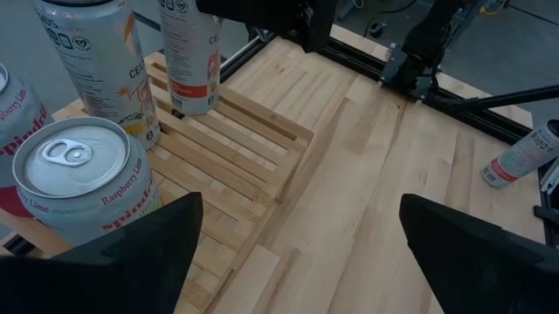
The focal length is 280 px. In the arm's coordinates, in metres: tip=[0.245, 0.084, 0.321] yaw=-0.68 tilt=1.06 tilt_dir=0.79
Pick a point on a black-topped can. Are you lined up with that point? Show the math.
Black-topped can: at (193, 57)
Where the gripper would land if lowered straight down: below the image
Error right in the image ≈ -0.086 m
Error up in the image ≈ 0.197 m
Image right, in the arm's axes = (cos(yaw), sin(yaw)) = (cos(-0.68), sin(-0.68)) = (0.778, -0.629)
Image up, in the arm's axes = (-sin(yaw), cos(yaw)) = (0.629, 0.778)
Move = error right × image right + error up × image up = -0.086 × (0.778, -0.629) + 0.197 × (0.629, 0.778) = (0.057, 0.207) m
Target = tip + move = (0.245, 0.084) + (0.057, 0.207) = (0.302, 0.291) m
Length of the move = √(0.057² + 0.207²) = 0.215 m
Lined up (within 0.02 m)? 0.215 ≥ 0.02, so no
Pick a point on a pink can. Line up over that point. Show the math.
Pink can: at (83, 188)
Where the gripper would land if lowered straight down: below the image
Error right in the image ≈ -0.106 m
Error up in the image ≈ 0.025 m
Image right, in the arm's axes = (cos(yaw), sin(yaw)) = (cos(-0.68), sin(-0.68)) = (0.778, -0.629)
Image up, in the arm's axes = (-sin(yaw), cos(yaw)) = (0.629, 0.778)
Move = error right × image right + error up × image up = -0.106 × (0.778, -0.629) + 0.025 × (0.629, 0.778) = (-0.067, 0.086) m
Target = tip + move = (0.245, 0.084) + (-0.067, 0.086) = (0.178, 0.170) m
Length of the move = √((-0.067)² + 0.086²) = 0.109 m
Lined up before moving (within 0.02 m)? 0.109 ≥ 0.02, so no
